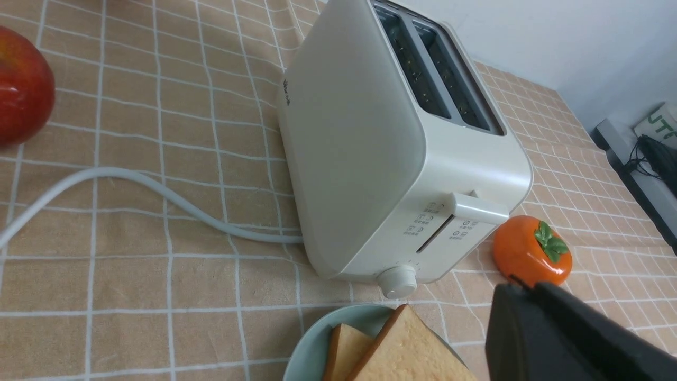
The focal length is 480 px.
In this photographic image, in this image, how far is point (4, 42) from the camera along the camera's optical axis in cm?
28.9

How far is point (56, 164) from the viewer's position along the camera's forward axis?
332 mm

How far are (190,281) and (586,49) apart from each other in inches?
34.94

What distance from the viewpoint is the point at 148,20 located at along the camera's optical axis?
478mm

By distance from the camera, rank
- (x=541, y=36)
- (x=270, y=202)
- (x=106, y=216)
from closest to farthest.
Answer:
(x=106, y=216)
(x=270, y=202)
(x=541, y=36)

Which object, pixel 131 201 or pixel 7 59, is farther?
pixel 131 201

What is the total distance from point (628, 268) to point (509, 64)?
423mm

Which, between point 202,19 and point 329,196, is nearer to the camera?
point 329,196

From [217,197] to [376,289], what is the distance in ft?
0.514

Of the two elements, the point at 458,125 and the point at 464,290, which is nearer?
the point at 458,125

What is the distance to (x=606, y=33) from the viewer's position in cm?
89.4

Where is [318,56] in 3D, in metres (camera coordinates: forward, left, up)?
(0.415, 0.020, 0.121)

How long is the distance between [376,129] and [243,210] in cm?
14.0

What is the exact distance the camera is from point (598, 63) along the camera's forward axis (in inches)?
37.65

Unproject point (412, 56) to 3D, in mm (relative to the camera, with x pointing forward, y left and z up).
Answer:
(391, -58, 115)

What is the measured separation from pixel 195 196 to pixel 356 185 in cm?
13.4

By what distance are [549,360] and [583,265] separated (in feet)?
2.052

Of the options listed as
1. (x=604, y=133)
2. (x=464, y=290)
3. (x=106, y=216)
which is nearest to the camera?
(x=106, y=216)

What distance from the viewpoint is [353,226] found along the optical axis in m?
0.341

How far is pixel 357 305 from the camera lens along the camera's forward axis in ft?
1.225

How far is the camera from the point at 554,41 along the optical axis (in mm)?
886

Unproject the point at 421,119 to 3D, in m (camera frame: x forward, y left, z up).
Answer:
(0.307, -0.051, 0.049)

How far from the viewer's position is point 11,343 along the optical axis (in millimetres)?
256
